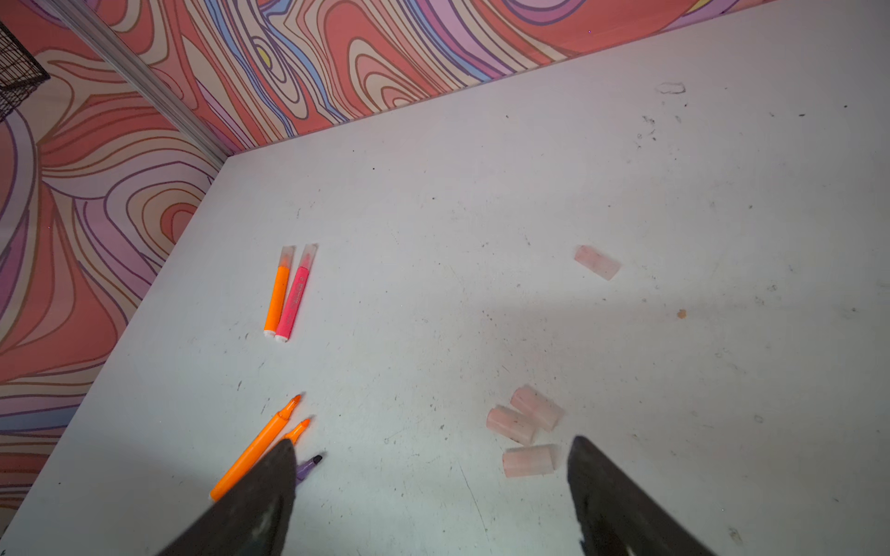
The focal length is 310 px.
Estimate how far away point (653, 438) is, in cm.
22.6
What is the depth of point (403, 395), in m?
0.309
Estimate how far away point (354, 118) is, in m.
0.650
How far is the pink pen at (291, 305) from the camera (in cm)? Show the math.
Real size ≈ 14.4 cm
Edge pixels: (280, 341), (311, 244)
Apparent size = sqrt((311 - 280)^2 + (341 - 244)^2) = 102 px
Distance = focal length * real size / apparent size = 310 * 14.4 / 102 = 43.8 cm
